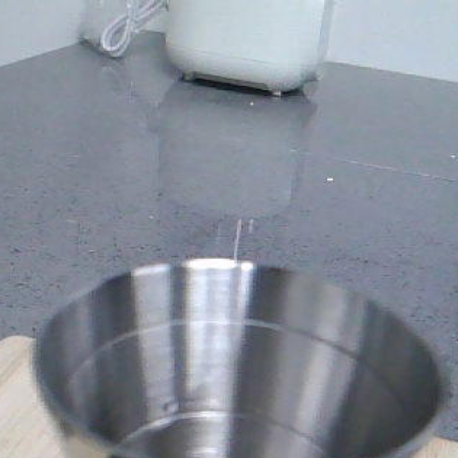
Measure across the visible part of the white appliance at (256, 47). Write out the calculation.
Physical size: about 21.0 cm
Edges: (167, 47), (326, 47)
Size in pixels = 326 - 167 = 159 px
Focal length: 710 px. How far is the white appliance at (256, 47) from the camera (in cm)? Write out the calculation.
Depth = focal length * physical size / size in pixels = 710 * 21.0 / 159 = 93.8 cm
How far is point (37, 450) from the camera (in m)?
0.270
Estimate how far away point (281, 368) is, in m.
0.104
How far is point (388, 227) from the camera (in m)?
0.576
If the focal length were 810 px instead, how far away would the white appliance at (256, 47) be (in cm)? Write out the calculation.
Depth = focal length * physical size / size in pixels = 810 * 21.0 / 159 = 107.0 cm
